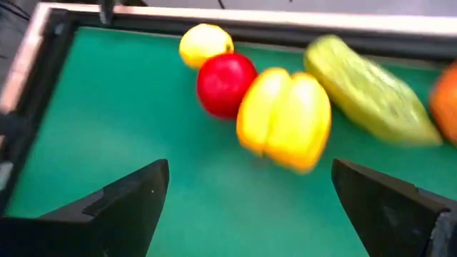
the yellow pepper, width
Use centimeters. Somewhere near 7.6 centimeters.
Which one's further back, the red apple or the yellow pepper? Farther: the red apple
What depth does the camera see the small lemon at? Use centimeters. 25.4 centimeters.
